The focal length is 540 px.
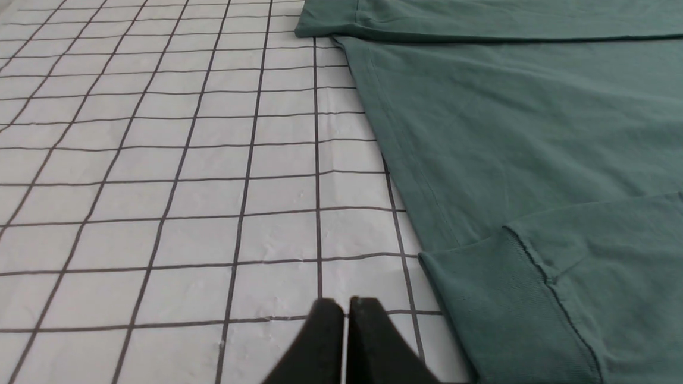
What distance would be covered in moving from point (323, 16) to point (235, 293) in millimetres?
359

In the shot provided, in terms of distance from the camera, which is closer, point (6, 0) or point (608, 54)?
point (608, 54)

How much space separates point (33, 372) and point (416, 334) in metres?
0.180

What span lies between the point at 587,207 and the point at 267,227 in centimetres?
19.3

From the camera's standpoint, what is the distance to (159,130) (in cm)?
40.3

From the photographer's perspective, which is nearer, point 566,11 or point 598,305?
point 598,305

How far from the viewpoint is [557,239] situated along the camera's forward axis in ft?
1.005

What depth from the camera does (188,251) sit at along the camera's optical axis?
0.305m

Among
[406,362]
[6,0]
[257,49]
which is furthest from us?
[6,0]

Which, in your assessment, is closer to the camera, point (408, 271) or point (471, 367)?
point (471, 367)

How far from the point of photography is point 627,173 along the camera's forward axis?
1.162 feet

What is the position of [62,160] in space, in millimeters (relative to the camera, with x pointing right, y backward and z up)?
(-193, -373, 22)

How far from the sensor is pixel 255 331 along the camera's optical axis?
0.263 metres

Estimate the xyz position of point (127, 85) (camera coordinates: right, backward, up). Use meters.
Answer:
(-0.182, -0.458, 0.091)

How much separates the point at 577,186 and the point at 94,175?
316 mm

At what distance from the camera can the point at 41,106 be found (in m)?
0.431

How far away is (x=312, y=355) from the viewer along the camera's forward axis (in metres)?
0.088

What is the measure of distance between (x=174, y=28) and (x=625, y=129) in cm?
42.3

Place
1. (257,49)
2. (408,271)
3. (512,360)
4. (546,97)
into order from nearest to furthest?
1. (512,360)
2. (408,271)
3. (546,97)
4. (257,49)

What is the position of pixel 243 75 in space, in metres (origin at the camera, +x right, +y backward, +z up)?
(-0.086, -0.470, 0.102)

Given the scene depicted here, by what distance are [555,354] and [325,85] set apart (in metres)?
0.289

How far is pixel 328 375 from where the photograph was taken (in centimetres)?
8.3

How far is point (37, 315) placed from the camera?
27.2 cm
